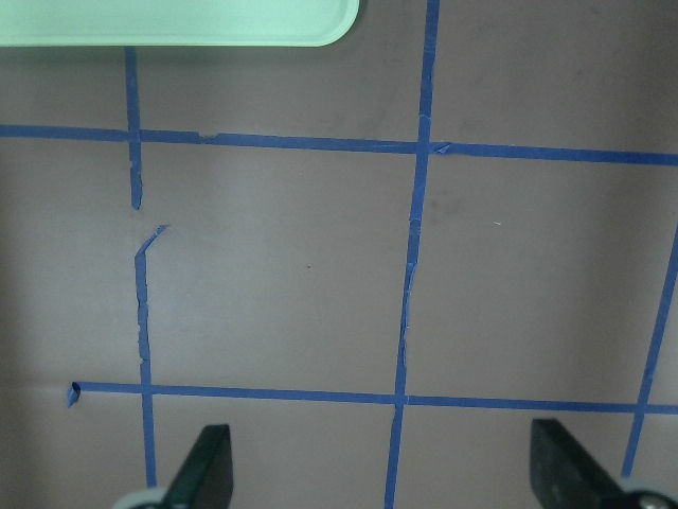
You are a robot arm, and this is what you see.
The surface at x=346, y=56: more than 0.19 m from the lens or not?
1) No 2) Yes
2)
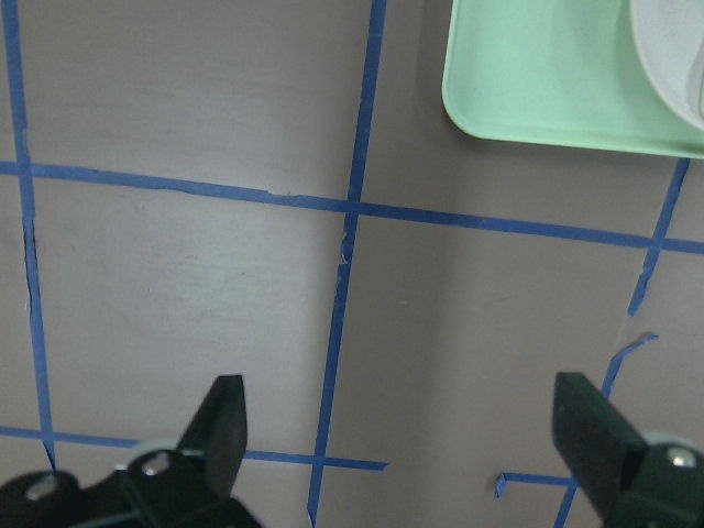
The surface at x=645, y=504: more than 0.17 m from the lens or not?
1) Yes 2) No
2)
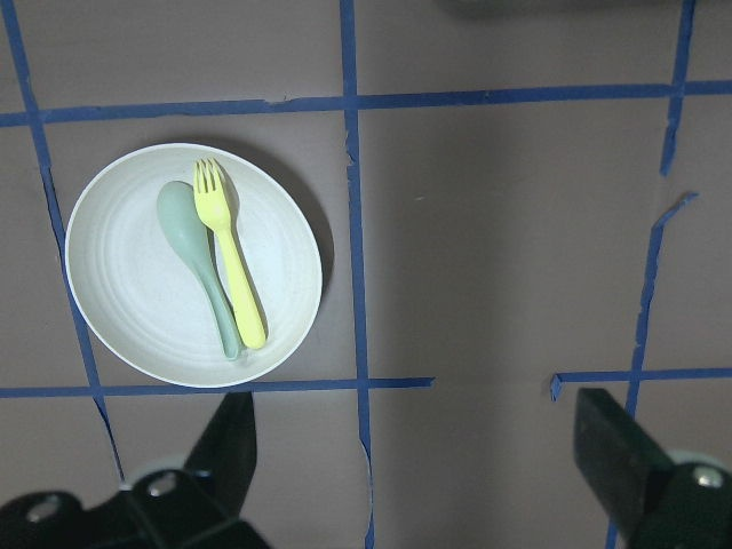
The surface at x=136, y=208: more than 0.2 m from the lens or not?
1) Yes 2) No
1)
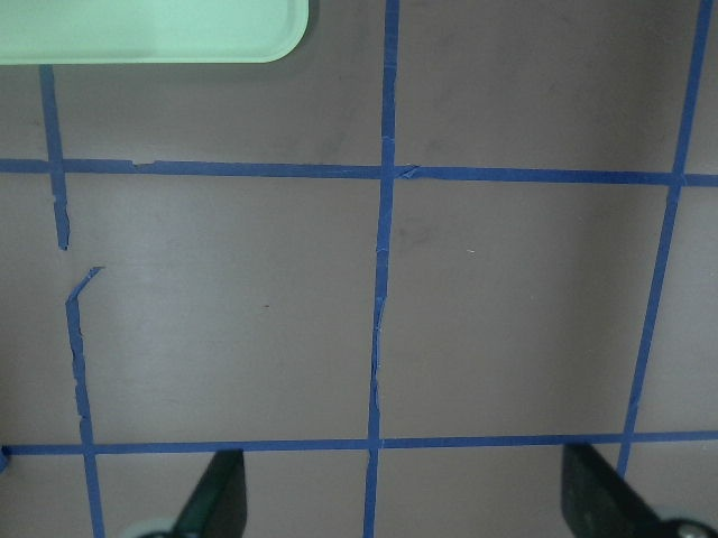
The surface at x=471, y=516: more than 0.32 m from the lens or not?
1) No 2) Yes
2)
